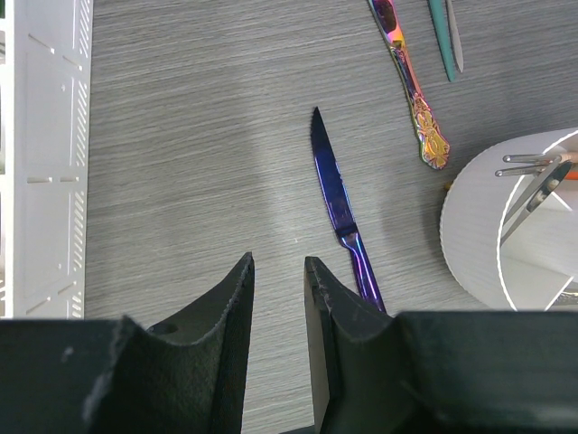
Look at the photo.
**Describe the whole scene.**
A black two-fingered gripper is above a grey wood-grain surface with a shiny purple-blue knife lying on it. An ornate multicoloured utensil and a teal-handled item lie near the top. A white slotted plastic container is at the left edge, and a white divided holder with some utensils in it is on the right.

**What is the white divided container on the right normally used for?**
It is normally used to hold and sort utensils upright.

**Find the distance between the fancy knife at pixel column 412, row 90 and the camera. Give it in mm.**
I'd say 295 mm.

**Distance of the spot at pixel column 493, row 240 from the lens? Give it in mm.**
Close to 223 mm.

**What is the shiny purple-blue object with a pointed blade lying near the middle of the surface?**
A table knife

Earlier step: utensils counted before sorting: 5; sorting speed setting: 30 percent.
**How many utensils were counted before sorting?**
5 utensils

